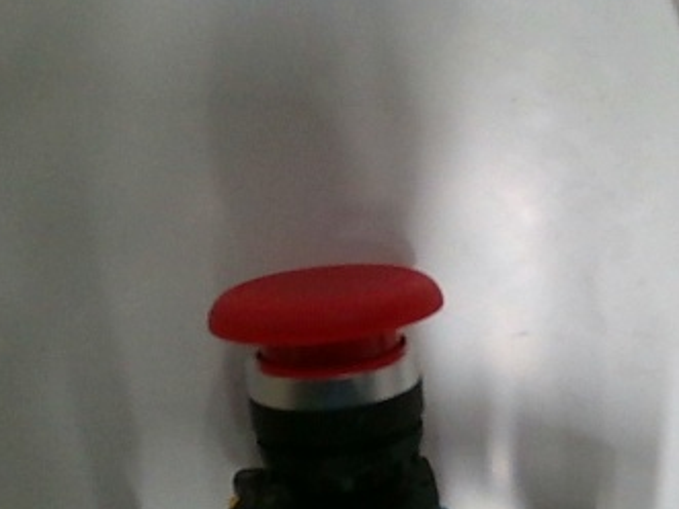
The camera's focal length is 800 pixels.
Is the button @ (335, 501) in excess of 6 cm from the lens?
yes
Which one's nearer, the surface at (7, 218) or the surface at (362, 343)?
the surface at (362, 343)
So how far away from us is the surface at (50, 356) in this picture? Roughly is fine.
16 cm
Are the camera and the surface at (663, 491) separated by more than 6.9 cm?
yes
